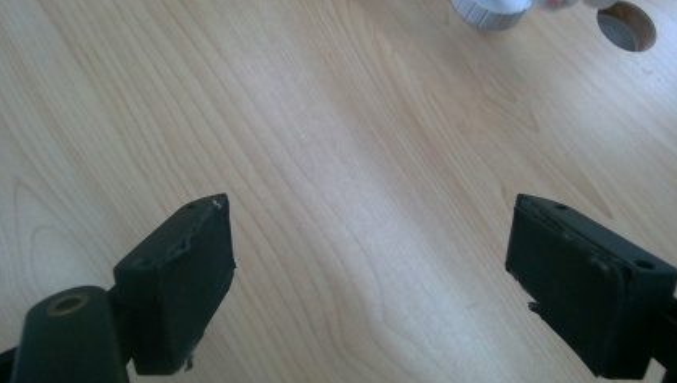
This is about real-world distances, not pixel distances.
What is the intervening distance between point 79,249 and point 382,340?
16.6cm

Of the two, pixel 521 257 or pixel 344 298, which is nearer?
pixel 521 257

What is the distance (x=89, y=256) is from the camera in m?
0.182

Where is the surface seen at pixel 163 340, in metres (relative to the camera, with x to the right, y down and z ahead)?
(-0.033, 0.028, 0.066)

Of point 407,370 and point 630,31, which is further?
point 630,31

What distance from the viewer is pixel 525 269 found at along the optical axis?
87mm

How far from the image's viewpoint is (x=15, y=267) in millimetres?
177

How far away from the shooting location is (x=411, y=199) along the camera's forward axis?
21.2 centimetres

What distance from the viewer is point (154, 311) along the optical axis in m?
0.065

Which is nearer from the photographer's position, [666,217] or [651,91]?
[666,217]

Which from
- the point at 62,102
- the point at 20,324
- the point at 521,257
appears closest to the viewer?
the point at 521,257

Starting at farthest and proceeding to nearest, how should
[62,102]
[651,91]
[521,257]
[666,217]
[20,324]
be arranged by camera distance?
[651,91] → [666,217] → [62,102] → [20,324] → [521,257]

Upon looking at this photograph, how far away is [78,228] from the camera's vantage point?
0.185 meters

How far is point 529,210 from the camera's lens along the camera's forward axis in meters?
0.086

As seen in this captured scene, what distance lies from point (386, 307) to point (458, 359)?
1.86 inches

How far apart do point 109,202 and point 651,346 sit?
224 mm

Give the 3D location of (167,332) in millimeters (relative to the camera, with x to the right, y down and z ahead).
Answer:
(-32, 27, 66)

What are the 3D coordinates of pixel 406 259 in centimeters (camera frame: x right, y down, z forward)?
(3.9, 3.9, 20.2)

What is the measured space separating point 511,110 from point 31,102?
298mm

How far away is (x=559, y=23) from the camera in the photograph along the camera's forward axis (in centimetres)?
26.7

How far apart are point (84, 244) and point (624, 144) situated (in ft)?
1.125

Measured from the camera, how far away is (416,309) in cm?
19.4

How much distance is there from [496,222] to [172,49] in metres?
0.231
